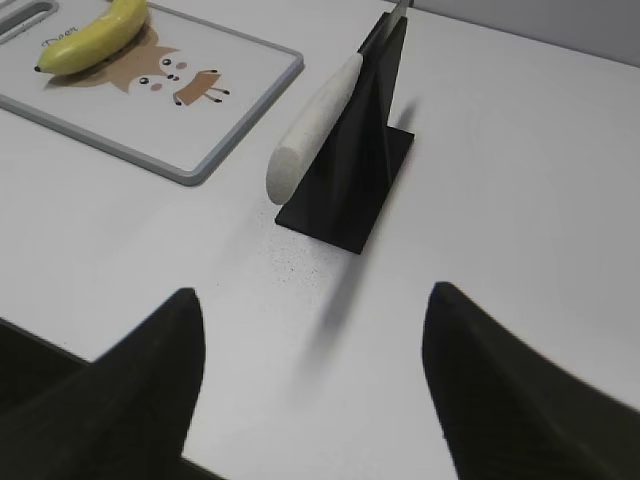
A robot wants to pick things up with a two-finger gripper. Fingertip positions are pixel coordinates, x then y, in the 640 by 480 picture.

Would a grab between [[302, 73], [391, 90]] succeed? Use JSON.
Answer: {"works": false, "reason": "off_balance"}

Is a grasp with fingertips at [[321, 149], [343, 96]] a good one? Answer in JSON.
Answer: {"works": false, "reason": "too_narrow"}

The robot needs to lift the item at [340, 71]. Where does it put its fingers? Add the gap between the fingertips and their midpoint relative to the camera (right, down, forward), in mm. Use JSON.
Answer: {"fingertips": [[297, 106], [369, 138]], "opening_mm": 55, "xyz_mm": [7, -65, 322]}

